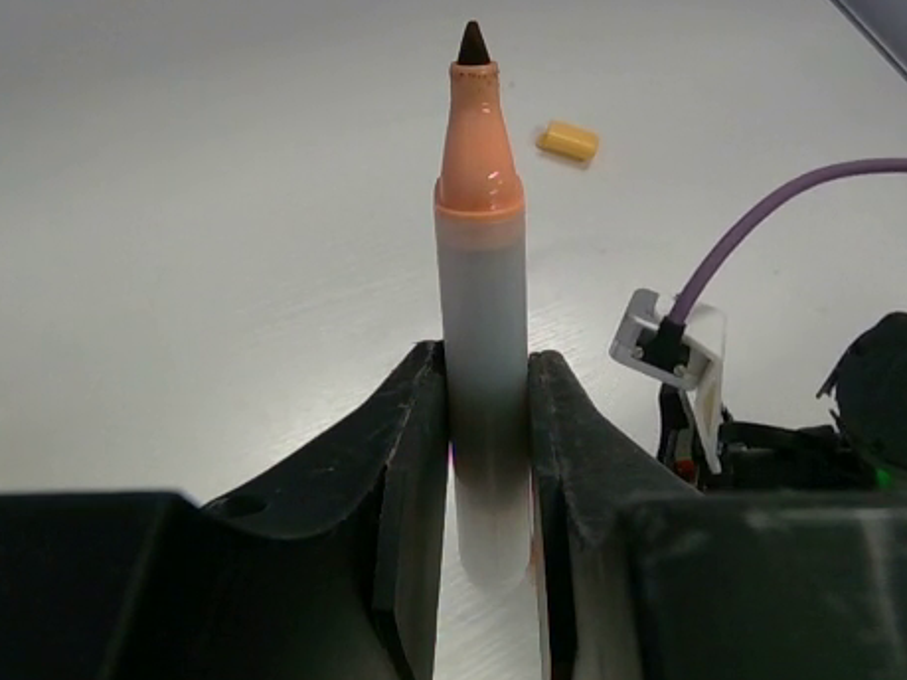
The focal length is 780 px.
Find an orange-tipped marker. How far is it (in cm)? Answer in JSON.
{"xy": [483, 285], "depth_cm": 12.7}
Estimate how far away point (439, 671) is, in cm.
8.6
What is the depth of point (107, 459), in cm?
39.6
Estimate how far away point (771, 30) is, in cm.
76.0
